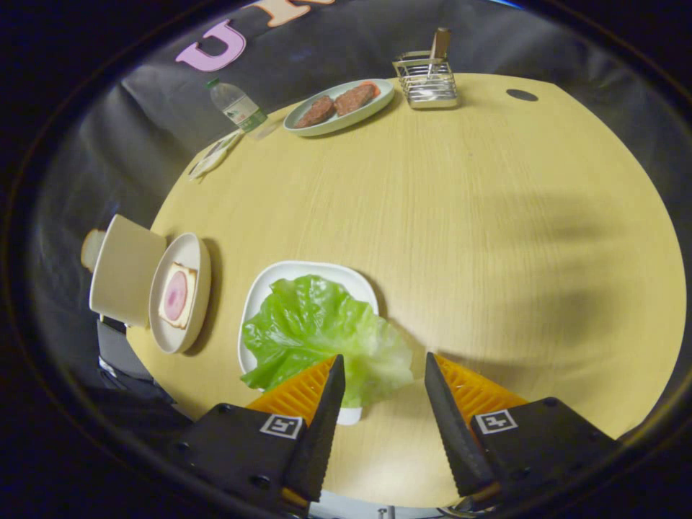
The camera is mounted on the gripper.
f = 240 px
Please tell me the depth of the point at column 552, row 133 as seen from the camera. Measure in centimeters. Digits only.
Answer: 18.1
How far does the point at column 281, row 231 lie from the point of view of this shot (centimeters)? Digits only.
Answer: 27.7
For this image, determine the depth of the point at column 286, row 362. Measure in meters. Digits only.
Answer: 0.169
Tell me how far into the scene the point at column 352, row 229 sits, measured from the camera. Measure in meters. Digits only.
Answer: 0.236
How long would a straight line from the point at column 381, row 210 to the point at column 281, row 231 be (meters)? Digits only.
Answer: 0.124
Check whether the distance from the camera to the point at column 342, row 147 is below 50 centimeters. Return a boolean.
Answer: True
